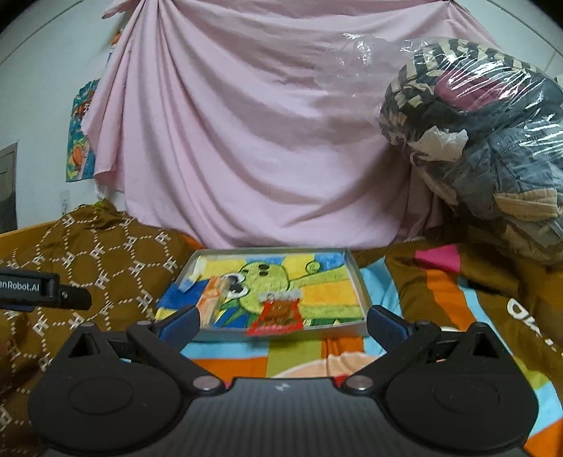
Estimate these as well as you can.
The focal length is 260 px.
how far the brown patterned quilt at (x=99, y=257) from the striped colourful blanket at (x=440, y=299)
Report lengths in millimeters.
632
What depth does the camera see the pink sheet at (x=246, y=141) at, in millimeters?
603
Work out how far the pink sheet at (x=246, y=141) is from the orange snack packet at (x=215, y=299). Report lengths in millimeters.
390
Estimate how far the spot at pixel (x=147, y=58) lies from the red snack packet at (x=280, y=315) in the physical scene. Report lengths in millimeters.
761
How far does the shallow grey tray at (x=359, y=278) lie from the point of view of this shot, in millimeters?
474
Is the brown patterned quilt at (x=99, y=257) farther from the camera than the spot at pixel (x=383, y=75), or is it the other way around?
spot at pixel (x=383, y=75)
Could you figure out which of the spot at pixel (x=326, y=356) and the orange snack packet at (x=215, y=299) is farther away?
orange snack packet at (x=215, y=299)
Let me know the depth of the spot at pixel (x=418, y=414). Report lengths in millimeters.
41
